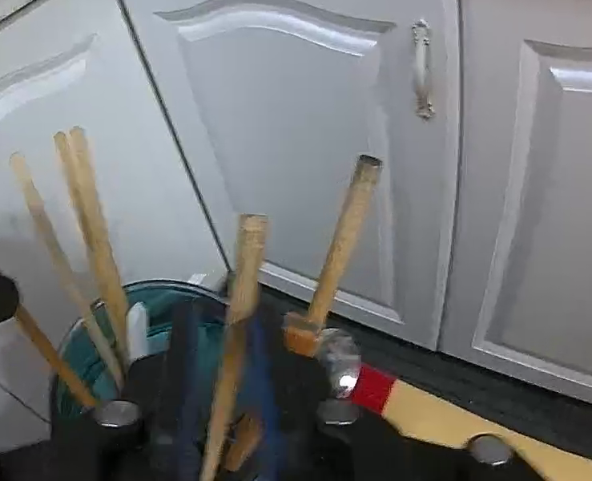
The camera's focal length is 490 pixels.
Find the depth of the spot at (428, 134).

51.4 cm

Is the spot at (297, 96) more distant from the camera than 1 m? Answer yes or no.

no

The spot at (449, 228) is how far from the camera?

60.3 cm

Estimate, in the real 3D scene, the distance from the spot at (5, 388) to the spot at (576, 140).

79.1 cm

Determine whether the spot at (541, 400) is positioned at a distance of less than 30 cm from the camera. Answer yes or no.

no

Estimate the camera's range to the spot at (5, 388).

61.8 cm

